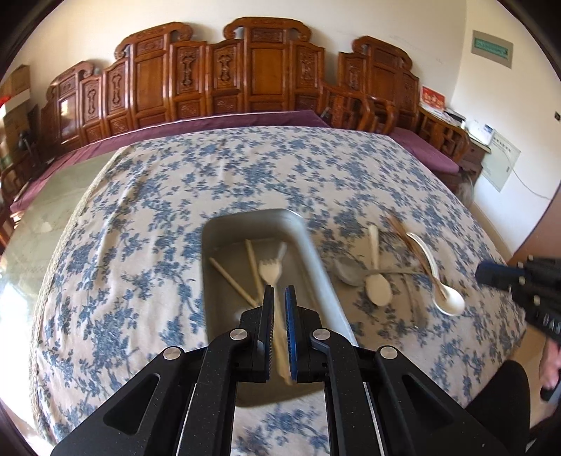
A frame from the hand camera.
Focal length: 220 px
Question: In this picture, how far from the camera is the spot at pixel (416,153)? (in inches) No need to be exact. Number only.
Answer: 34

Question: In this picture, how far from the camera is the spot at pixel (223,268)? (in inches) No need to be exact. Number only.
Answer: 10

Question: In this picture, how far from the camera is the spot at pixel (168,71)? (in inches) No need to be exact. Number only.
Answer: 33

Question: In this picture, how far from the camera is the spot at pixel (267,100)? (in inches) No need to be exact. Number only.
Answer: 43

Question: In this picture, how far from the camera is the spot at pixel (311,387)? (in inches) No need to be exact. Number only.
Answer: 7

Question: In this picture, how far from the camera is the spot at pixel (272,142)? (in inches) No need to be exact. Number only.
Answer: 21

